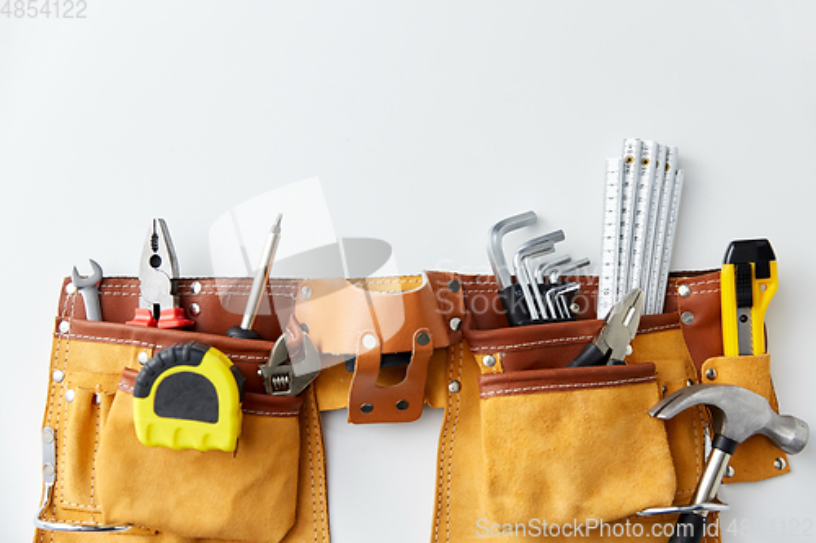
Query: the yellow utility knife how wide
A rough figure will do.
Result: 4 cm.
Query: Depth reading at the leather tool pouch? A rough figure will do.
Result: 56 cm.
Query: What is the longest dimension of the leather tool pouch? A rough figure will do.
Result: 53 cm.
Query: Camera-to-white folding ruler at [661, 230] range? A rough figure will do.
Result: 56 cm.
